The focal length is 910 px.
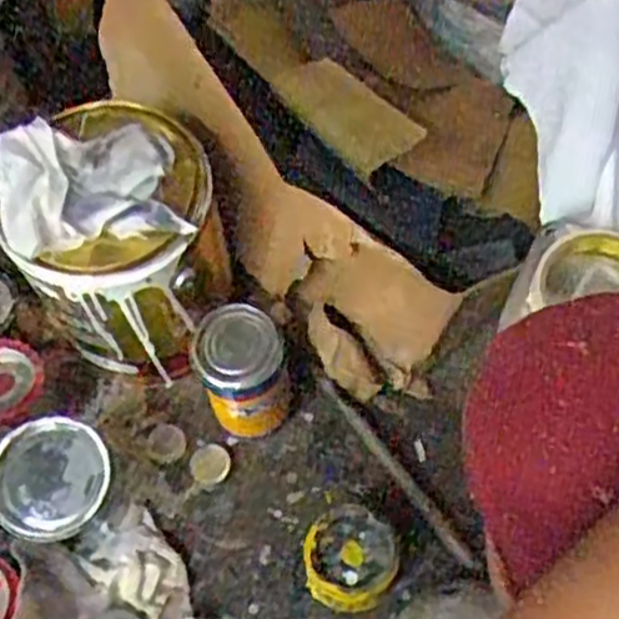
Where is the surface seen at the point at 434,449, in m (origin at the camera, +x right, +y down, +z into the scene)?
(0.112, 0.125, 0.800)

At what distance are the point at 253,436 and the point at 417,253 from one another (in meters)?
0.220

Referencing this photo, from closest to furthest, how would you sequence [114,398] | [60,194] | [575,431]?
[575,431]
[60,194]
[114,398]

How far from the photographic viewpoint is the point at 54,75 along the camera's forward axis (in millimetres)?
852

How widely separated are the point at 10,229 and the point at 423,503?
401 mm

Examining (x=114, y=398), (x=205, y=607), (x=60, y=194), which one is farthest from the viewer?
(x=114, y=398)

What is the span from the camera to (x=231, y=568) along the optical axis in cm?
77.2

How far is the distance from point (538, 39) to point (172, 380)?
0.434 meters

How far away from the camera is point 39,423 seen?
0.707 metres

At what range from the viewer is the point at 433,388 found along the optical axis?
2.692 ft

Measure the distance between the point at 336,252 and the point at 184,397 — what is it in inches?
8.54

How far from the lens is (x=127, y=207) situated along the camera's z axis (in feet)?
2.193

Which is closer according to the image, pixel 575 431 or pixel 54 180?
pixel 575 431

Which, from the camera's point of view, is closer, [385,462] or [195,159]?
[195,159]

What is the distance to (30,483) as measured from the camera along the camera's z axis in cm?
69.7

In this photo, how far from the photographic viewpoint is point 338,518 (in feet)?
2.374

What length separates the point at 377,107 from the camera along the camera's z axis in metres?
0.784

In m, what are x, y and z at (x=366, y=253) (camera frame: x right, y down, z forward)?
(0.044, -0.042, 0.693)

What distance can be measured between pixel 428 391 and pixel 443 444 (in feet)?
0.166

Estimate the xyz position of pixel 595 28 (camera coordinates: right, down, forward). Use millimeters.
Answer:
(188, -184, 593)

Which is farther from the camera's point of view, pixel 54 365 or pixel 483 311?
pixel 54 365

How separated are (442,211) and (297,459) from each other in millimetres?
259

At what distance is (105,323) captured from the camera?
71.6 centimetres
